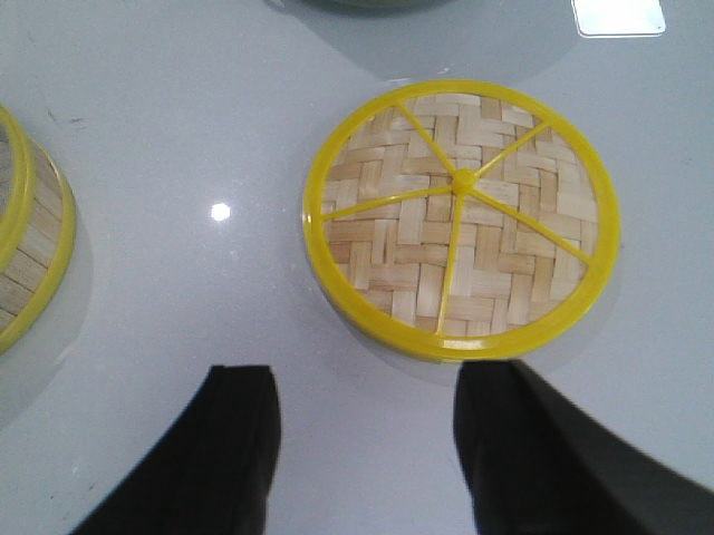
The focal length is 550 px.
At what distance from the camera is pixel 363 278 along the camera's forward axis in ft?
1.19

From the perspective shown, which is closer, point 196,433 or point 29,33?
point 196,433

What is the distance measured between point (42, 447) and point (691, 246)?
1.493ft

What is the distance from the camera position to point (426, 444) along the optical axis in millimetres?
343

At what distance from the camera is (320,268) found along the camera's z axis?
372 mm

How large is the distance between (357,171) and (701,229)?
0.25 m

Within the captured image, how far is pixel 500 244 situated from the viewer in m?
0.36

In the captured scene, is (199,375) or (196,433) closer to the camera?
(196,433)

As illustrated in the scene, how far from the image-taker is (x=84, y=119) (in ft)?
1.47

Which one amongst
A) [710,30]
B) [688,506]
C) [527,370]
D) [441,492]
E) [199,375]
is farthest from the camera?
[710,30]

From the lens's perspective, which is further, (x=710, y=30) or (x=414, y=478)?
(x=710, y=30)

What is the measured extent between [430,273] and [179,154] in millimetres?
222

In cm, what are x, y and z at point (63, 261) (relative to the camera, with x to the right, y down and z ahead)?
(-20.3, 0.5, 38.7)

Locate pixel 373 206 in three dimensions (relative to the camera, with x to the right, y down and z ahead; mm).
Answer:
(14, -33, 376)

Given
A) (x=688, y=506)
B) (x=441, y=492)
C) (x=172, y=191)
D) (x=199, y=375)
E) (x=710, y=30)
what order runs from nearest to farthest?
(x=688, y=506) → (x=441, y=492) → (x=199, y=375) → (x=172, y=191) → (x=710, y=30)

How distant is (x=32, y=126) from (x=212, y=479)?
0.46 m

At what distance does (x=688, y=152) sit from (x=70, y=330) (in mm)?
471

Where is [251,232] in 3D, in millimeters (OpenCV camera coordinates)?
(-75, -17, 405)

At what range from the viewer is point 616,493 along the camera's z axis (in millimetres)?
67

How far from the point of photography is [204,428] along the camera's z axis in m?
0.09

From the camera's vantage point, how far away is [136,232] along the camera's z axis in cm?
40.6

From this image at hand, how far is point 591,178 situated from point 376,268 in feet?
0.55

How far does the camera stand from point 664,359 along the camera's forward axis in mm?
362
